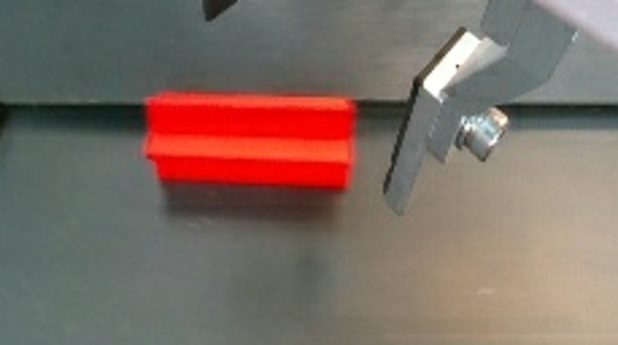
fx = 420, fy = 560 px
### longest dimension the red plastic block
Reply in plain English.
About 9.9 cm.

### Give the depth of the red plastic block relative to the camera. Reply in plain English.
20.9 cm or so.

